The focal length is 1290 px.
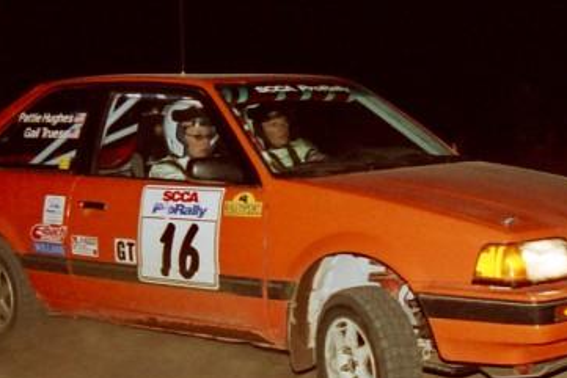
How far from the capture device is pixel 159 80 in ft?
22.6

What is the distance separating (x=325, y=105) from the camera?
22.8 feet

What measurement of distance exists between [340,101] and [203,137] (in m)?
0.80

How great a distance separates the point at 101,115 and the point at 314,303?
70.8 inches

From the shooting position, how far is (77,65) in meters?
42.8

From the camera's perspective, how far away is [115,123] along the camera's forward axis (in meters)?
7.10

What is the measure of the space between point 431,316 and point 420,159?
1.38 metres

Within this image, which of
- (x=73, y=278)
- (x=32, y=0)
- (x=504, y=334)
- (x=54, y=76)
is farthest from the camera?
(x=32, y=0)

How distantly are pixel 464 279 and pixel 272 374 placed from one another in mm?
1990

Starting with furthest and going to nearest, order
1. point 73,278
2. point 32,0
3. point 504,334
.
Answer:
point 32,0 → point 73,278 → point 504,334

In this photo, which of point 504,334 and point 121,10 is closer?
point 504,334

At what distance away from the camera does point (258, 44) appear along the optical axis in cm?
4567

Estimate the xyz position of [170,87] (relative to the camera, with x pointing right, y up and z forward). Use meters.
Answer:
(-0.60, 0.54, 6.82)

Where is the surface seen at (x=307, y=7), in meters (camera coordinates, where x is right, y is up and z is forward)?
(0.90, 6.94, 49.16)

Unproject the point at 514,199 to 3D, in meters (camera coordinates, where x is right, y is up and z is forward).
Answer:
(1.03, -0.05, 5.72)

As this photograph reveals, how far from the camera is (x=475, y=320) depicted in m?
5.31

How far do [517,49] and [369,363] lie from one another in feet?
128

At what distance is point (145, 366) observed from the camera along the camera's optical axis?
7.43 m

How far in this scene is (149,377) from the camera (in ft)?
23.8

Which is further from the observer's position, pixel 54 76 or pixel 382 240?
pixel 54 76

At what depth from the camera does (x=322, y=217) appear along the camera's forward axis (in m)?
5.83

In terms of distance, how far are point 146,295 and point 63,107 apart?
4.48 feet

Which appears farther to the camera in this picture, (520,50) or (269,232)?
(520,50)
